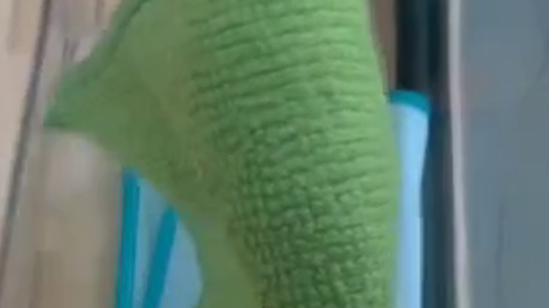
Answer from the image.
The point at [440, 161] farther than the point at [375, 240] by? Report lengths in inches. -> about 9.7 in
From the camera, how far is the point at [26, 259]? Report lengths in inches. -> about 10.0 in
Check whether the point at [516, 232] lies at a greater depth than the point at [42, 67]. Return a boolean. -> true
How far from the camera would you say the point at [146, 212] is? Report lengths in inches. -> about 10.4 in
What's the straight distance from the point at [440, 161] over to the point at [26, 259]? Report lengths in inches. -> about 8.0 in
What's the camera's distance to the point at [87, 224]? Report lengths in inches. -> about 10.4 in
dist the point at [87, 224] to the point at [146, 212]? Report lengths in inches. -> about 1.0 in
